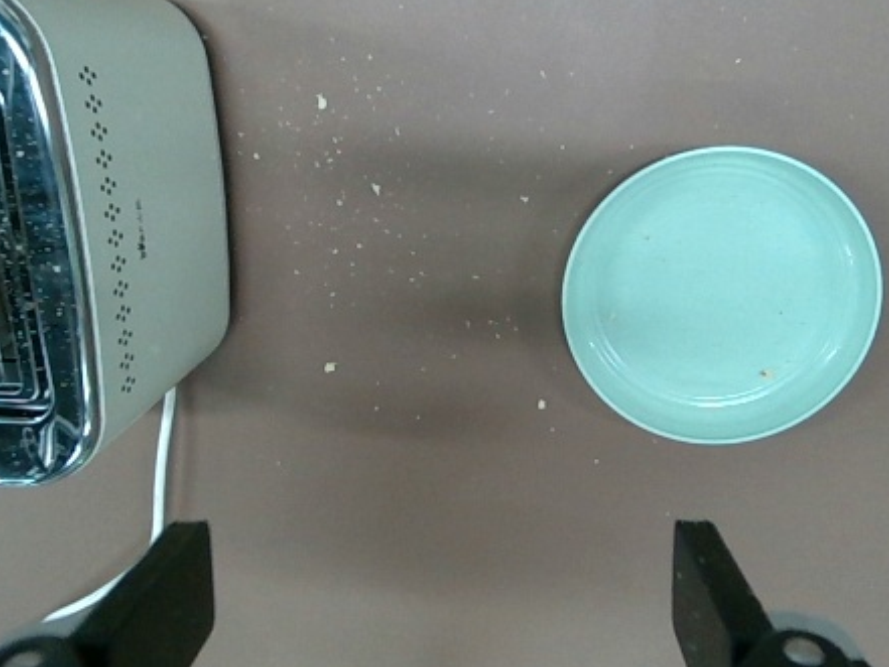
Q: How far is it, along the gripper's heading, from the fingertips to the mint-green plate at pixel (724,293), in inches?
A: 13.6
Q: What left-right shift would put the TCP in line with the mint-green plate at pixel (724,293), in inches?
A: 6.3 to the right
